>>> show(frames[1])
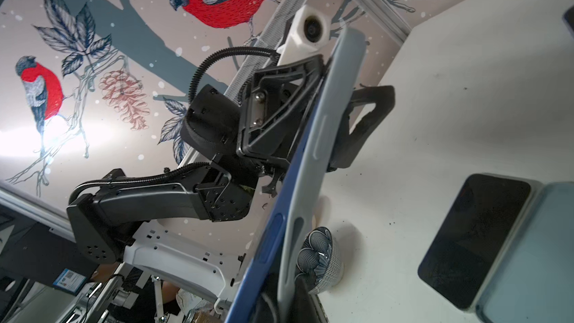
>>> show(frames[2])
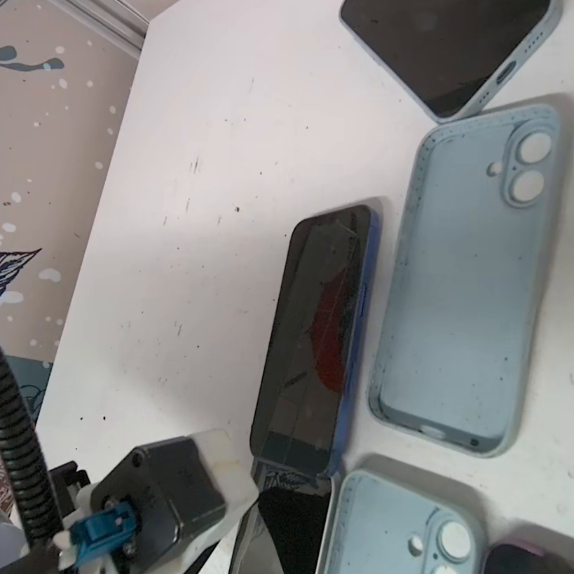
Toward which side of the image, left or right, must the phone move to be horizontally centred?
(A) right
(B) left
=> B
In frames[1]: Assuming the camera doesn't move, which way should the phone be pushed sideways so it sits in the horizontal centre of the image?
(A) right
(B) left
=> B
